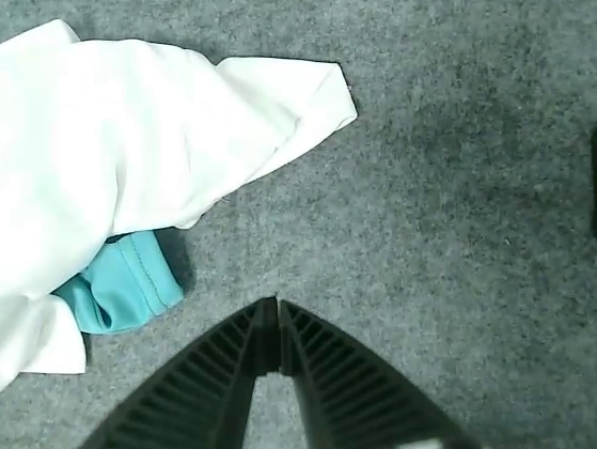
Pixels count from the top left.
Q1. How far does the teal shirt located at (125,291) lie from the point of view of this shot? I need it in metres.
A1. I'd estimate 0.245 m.

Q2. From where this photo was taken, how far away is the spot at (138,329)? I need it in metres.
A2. About 0.262 m from the camera.

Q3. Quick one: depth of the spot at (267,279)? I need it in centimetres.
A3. It's roughly 25.4 cm from the lens.

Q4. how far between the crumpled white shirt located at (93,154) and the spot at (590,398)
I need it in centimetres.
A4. Best guess: 27.0 cm.

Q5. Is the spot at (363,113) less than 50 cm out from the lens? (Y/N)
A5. Y

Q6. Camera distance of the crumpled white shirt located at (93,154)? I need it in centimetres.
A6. Approximately 22.6 cm.

